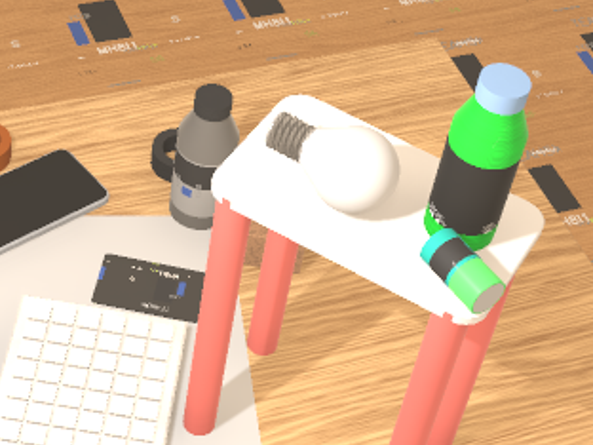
1. Estimate the camera's range to the spot at pixel 362,160. Answer in metres.
0.95
2. depth from camera for the phone at 12,208
Answer in metres.
1.28
3. Does the camera see the spot at pixel 120,137 at a greater distance than the spot at pixel 86,348?
yes
4. Which one is more in the foreground, the spot at pixel 88,419 or the spot at pixel 546,130?
spot at pixel 88,419
5. How far does the camera sit from the bottle at 202,156 in metres?
1.24
6. depth of the spot at pixel 14,326
Answer in metres.
1.19
7. Range to the spot at pixel 192,259 in metres?
1.28
